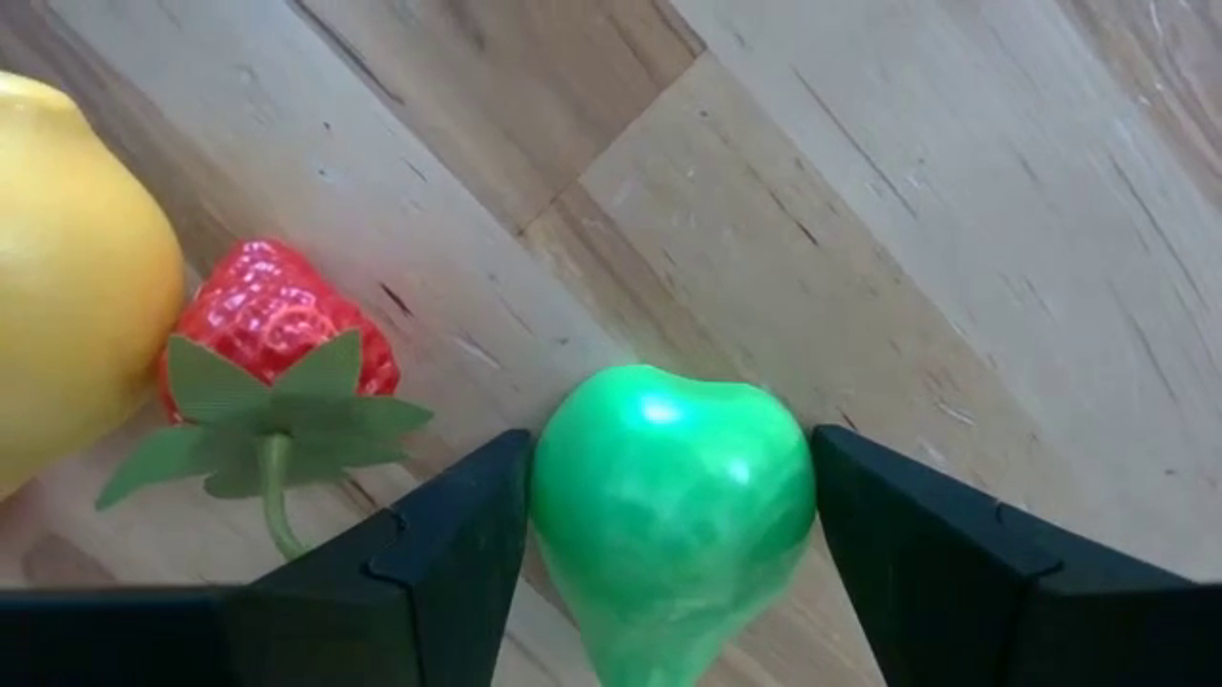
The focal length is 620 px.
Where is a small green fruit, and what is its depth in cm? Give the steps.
Position in the image: (667, 499)
Edge pixels: (537, 525), (810, 525)
Apparent size = 810 - 537 = 273 px
Physical size ~ 4.2 cm
Depth = focal length * physical size / apparent size = 620 * 4.2 / 273 = 9.5 cm
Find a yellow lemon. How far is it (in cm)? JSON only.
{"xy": [69, 287], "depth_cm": 7.0}
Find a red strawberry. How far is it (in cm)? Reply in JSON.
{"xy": [287, 334], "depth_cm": 7.3}
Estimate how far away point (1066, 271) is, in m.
0.10
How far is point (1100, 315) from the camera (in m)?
0.10
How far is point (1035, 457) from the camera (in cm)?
10.1
